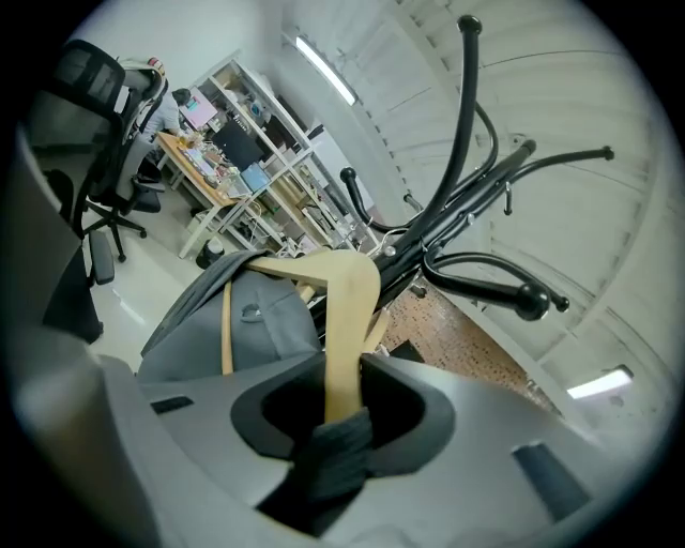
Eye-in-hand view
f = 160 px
Query: Give me the depth of the surface at <486, 311>. Report lengths in cm. Digits only.
Result: 249
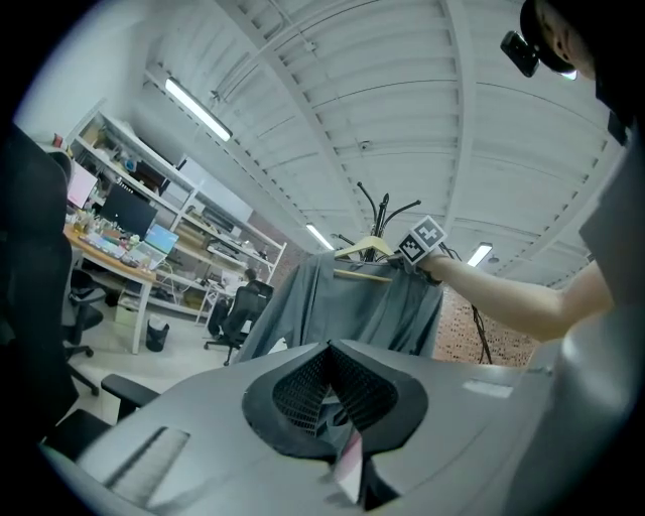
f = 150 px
Query: Give me the depth of the surface at <459, 335>. Report lengths in cm. Digits only.
Result: 240
